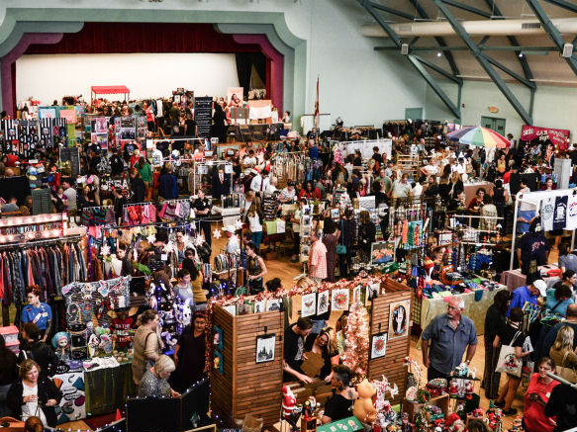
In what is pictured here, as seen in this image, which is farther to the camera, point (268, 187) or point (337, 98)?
point (337, 98)

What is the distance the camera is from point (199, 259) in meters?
9.01

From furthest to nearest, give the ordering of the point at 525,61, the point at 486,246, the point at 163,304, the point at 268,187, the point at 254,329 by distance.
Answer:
the point at 525,61
the point at 268,187
the point at 486,246
the point at 163,304
the point at 254,329

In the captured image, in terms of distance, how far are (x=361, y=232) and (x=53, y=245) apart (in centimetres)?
449

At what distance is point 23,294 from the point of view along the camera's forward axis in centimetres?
781

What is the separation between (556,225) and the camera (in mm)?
10105

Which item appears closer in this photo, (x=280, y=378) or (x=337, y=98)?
(x=280, y=378)

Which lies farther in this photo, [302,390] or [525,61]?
[525,61]

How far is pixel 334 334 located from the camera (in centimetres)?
690

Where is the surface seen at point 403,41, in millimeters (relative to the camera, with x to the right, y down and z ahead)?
(3433, -5299, 21830)

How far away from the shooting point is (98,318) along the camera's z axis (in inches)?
290

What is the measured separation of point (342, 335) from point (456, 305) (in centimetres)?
107

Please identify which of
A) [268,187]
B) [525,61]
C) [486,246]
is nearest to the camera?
[486,246]

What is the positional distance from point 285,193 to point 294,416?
620 cm

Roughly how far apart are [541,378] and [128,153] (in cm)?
1166

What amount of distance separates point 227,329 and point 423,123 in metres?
17.5

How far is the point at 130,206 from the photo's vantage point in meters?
9.97

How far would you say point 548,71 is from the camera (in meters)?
19.3

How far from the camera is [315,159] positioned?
51.3 ft

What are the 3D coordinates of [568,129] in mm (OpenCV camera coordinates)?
(7357, -2306, 19561)

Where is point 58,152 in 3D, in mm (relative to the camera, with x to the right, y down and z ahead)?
(-5171, -1427, 15500)

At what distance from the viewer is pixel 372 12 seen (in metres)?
21.1

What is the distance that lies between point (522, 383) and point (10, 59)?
591 inches
